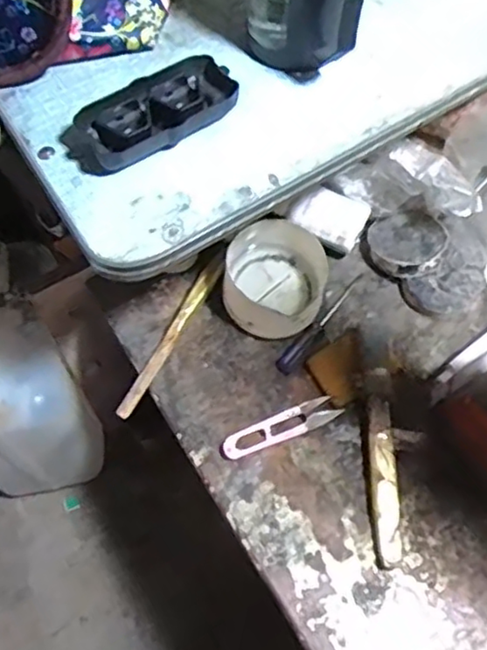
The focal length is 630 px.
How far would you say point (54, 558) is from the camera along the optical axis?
87.4 cm

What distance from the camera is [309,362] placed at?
0.560m

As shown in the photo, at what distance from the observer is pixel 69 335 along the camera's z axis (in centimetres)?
65.9

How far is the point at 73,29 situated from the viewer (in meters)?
0.427

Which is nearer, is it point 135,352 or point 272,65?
point 272,65

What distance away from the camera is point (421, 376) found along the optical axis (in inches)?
22.63

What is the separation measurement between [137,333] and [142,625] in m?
0.449

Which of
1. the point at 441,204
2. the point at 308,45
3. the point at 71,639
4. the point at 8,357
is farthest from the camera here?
the point at 71,639

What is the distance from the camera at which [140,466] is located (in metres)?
0.895

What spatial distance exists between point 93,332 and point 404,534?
354 mm

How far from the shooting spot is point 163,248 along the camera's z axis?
0.396m

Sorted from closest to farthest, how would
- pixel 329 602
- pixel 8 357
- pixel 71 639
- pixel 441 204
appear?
pixel 329 602 → pixel 441 204 → pixel 8 357 → pixel 71 639

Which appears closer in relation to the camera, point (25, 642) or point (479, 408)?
point (479, 408)

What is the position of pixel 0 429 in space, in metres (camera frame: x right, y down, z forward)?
(-0.250, 0.106, 0.661)

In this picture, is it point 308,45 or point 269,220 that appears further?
point 269,220

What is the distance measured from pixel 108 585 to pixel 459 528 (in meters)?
0.516

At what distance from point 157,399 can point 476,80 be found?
0.361 m

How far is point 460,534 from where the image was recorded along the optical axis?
51.5 centimetres

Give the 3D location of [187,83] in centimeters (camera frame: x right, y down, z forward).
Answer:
(-4.1, -17.5, 44.1)

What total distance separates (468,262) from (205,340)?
25.6cm

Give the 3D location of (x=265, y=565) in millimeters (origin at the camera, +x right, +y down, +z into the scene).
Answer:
(16, 178, 503)

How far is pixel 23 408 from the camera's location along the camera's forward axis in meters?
0.656

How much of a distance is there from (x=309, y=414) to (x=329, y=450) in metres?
0.032
